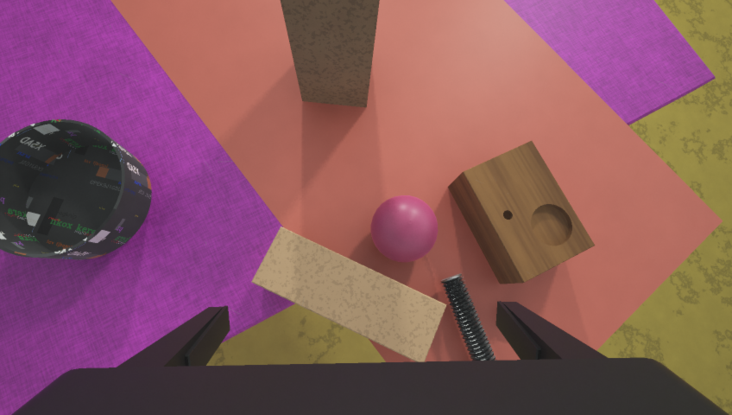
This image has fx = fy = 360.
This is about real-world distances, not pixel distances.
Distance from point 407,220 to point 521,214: 10 cm
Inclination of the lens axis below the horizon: 76 deg
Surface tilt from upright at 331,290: 90 deg
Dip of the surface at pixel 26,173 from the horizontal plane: 87 deg
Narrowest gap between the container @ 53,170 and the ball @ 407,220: 20 cm
